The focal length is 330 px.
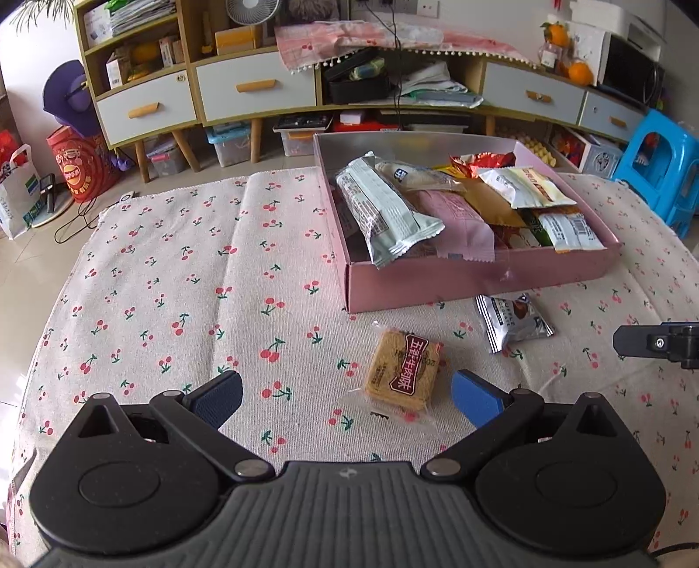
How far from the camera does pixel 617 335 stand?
0.147 metres

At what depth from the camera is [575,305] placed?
222 millimetres

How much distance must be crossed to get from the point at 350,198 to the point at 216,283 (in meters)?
0.120

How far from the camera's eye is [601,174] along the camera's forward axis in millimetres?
1052

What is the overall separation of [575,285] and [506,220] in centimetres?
10.3

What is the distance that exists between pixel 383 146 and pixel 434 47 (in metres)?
0.775

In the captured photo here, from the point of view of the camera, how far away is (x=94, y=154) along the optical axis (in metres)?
0.900

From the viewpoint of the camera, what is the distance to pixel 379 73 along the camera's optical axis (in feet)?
2.638

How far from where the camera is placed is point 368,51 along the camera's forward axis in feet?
2.481

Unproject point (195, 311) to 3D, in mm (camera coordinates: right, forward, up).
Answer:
(-110, 219, -11)

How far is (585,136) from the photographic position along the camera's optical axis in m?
0.987

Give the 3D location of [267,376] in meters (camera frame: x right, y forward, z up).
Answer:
(-0.048, 0.188, -0.047)

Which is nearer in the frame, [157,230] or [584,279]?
[584,279]

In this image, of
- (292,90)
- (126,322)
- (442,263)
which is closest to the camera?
(442,263)

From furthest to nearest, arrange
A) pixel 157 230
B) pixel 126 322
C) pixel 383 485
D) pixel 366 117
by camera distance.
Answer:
pixel 366 117 > pixel 157 230 > pixel 126 322 > pixel 383 485

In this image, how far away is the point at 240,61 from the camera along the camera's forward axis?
73.4cm

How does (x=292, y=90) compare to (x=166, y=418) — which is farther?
(x=292, y=90)

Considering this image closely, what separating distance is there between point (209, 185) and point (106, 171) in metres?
1.108

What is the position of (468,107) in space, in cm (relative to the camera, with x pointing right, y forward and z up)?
(39.8, 87.6, 61.8)

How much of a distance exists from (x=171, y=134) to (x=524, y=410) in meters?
1.250

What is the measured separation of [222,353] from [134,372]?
0.069 m

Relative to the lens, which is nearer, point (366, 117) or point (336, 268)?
point (336, 268)

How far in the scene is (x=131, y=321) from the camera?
8.41 inches
